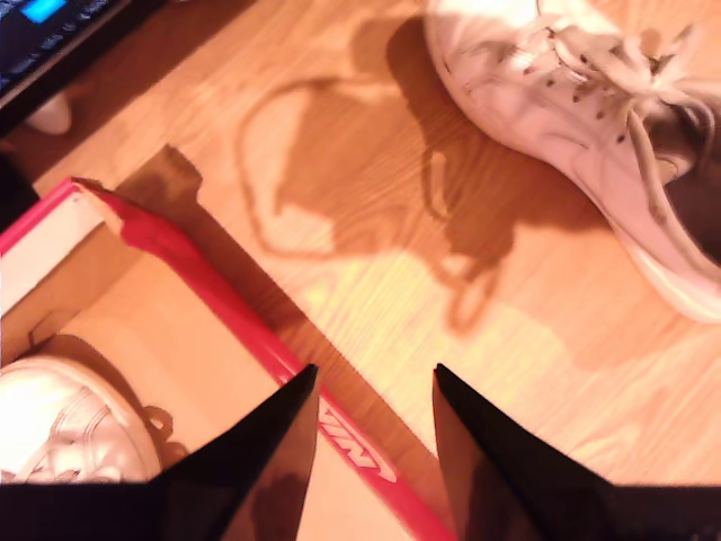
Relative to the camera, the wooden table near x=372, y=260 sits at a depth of 342mm.
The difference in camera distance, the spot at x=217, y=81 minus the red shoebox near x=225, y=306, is 86mm.
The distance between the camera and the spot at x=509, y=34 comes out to 294mm.
